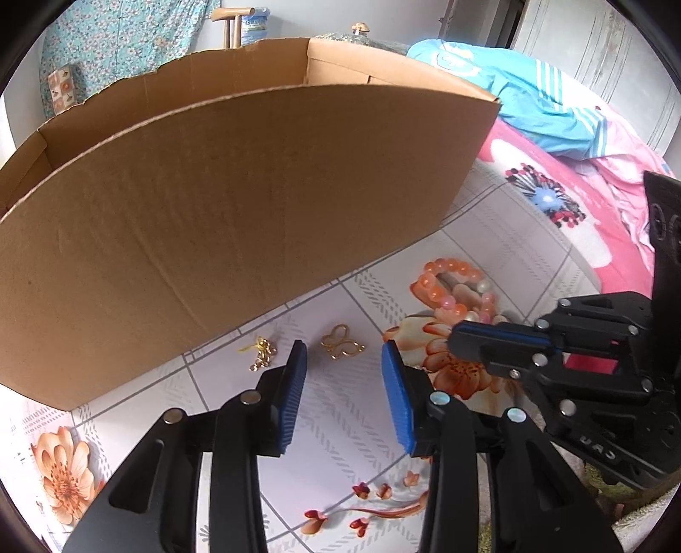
Depth ordering question: pixel (x=523, y=238) in front of the cardboard box near (x=238, y=204) relative to the camera?
no
Is pixel (x=154, y=103) less than 6cm away from where the picture was taken?
no
I want to know how far pixel (x=412, y=375) is from the camera.
Its depth is about 9.0cm.
From this vantage point, how far off is pixel (x=503, y=222)?
19.6cm.
Is pixel (x=459, y=283) farther from the camera than pixel (x=408, y=142), or is it the other way around?
That's pixel (x=459, y=283).
